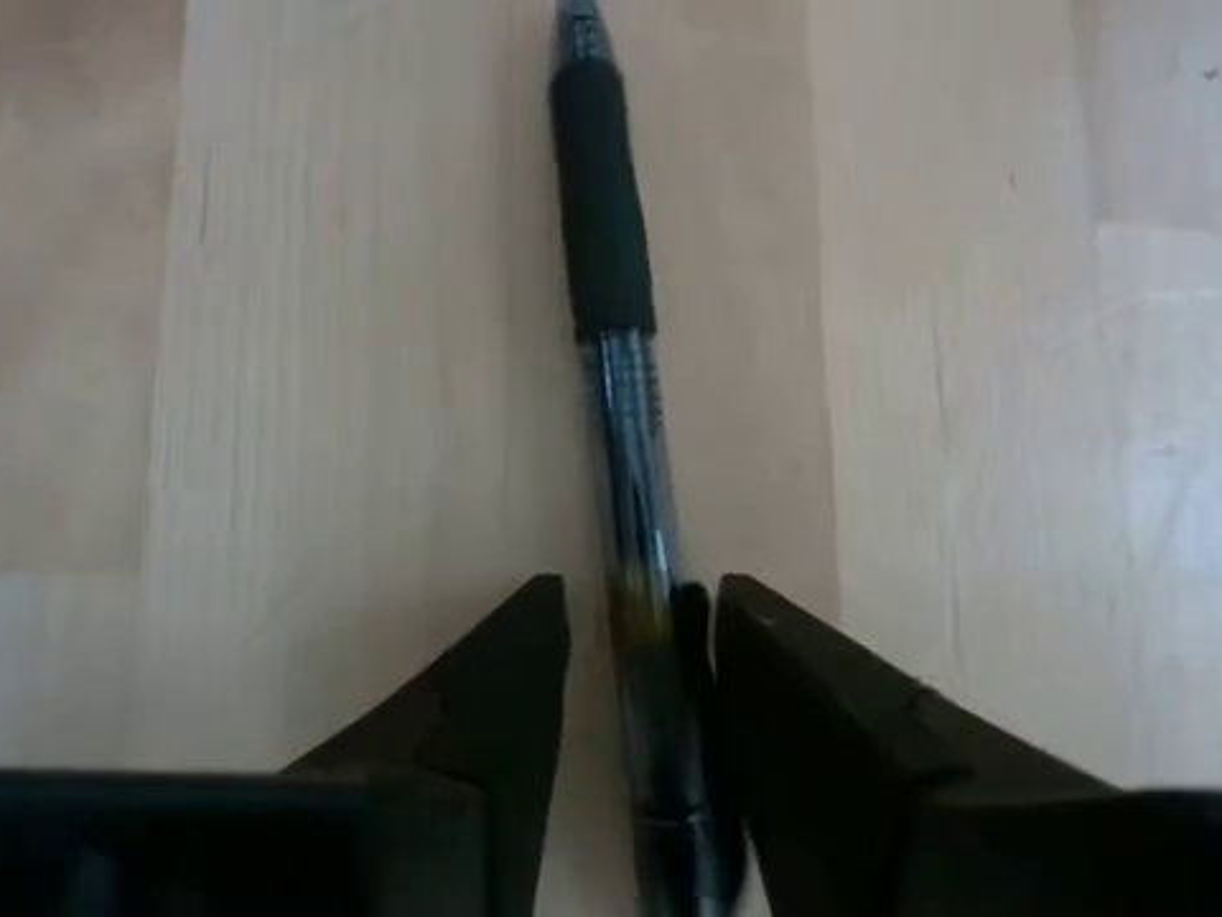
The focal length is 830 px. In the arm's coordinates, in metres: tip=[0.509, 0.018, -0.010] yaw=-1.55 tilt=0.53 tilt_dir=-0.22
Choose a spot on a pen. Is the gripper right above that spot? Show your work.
Pen: at (681, 839)
Where the gripper would land: (635, 610)
Error right in the picture ≈ 0.001 m
Error up in the picture ≈ -0.024 m
Picture right, in the arm's axes = (cos(yaw), sin(yaw)) = (cos(-1.55), sin(-1.55)) = (0.021, -1.000)
Picture up, in the arm's axes = (-sin(yaw), cos(yaw)) = (1.000, 0.021)
Move = error right × picture right + error up × picture up = 0.001 × (0.021, -1.000) + (-0.024) × (1.000, 0.021) = (-0.024, -0.002) m
New position = tip + move = (0.509, 0.018) + (-0.024, -0.002) = (0.485, 0.016) m
Length of the move = √((-0.024)² + (-0.002)²) = 0.024 m
Lined up (within 0.02 m)? 0.024 ≥ 0.02, so no
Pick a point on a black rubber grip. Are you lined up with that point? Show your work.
Black rubber grip: at (607, 238)
Where the gripper would land: (635, 610)
Error right in the picture ≈ -0.007 m
Error up in the picture ≈ 0.041 m
Picture right, in the arm's axes = (cos(yaw), sin(yaw)) = (cos(-1.55), sin(-1.55)) = (0.021, -1.000)
Picture up, in the arm's axes = (-sin(yaw), cos(yaw)) = (1.000, 0.021)
Move = error right × picture right + error up × picture up = -0.007 × (0.021, -1.000) + 0.041 × (1.000, 0.021) = (0.041, 0.008) m
New position = tip + move = (0.509, 0.018) + (0.041, 0.008) = (0.550, 0.026) m
Length of the move = √(0.041² + 0.008²) = 0.042 m
Lined up (within 0.02 m)? 0.042 ≥ 0.02, so no
